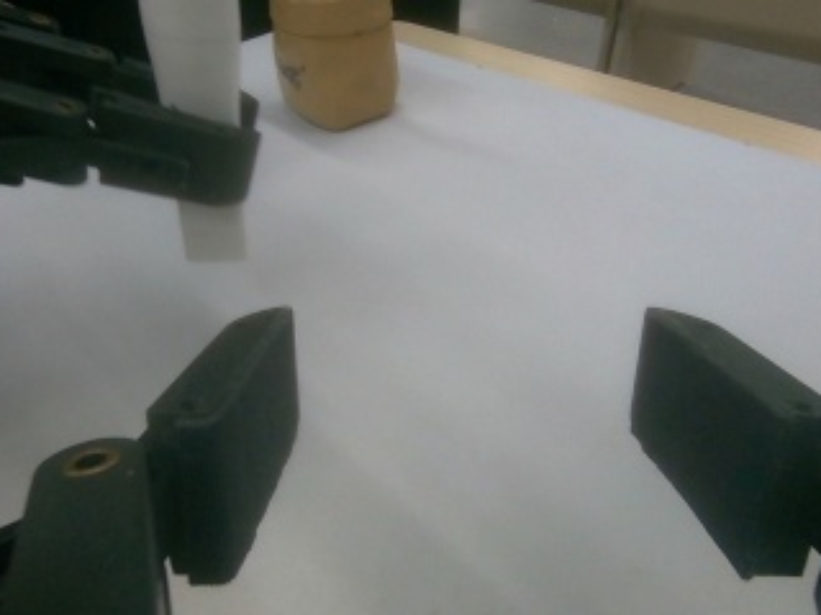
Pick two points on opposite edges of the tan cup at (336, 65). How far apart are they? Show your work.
Actual size ≈ 7.3 cm
Edges: (278, 65), (396, 65)
Size in pixels = 396 - 278 = 118 px
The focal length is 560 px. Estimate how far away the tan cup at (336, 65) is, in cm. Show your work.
Depth = focal length · actual size / size in pixels = 560 · 7.3 / 118 = 34.6 cm
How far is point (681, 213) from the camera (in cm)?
28.0
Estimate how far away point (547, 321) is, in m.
0.23
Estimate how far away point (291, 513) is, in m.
0.17
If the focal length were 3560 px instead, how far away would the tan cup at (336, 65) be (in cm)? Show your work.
Depth = focal length · actual size / size in pixels = 3560 · 7.3 / 118 = 220.2 cm
